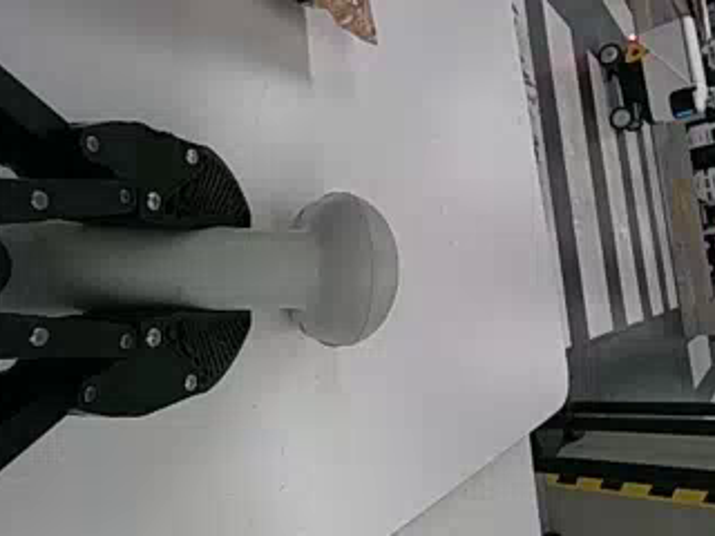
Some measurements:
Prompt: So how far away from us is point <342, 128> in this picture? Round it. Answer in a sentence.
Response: It's about 12in away.

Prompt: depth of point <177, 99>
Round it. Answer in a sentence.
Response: The camera is 9in from point <177, 99>.

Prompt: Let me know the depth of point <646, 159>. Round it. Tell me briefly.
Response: Close to 195in.

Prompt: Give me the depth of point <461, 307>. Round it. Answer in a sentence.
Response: I'd estimate 15in.

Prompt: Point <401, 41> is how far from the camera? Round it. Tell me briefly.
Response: Roughly 15in.

